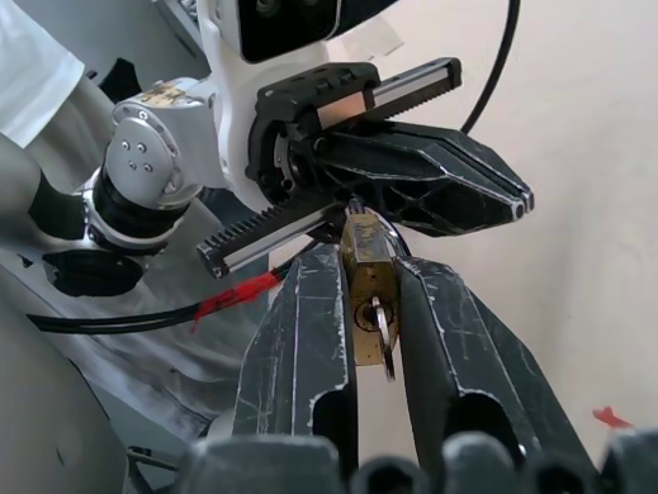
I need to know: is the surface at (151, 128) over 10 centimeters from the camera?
yes

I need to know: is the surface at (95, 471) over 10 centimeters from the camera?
yes

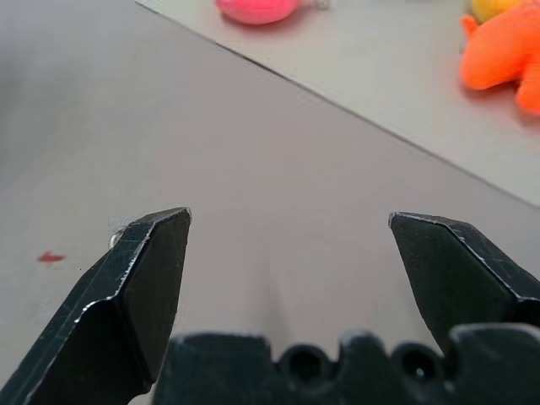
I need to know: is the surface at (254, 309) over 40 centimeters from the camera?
no

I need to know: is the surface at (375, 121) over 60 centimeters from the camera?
no

